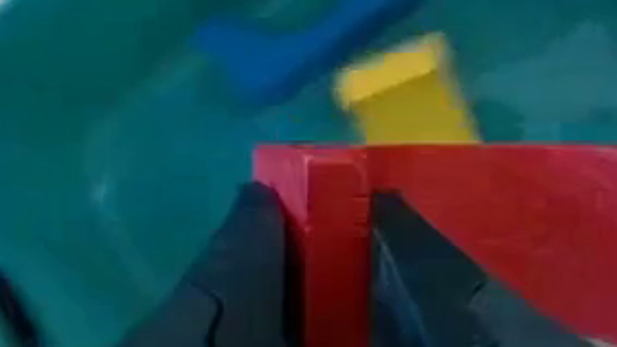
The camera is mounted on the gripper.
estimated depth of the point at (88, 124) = 25.3 centimetres
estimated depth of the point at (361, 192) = 9.3 centimetres
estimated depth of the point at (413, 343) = 7.4 centimetres
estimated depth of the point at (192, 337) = 6.4 centimetres
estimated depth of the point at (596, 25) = 21.8 centimetres
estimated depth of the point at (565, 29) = 22.0 centimetres
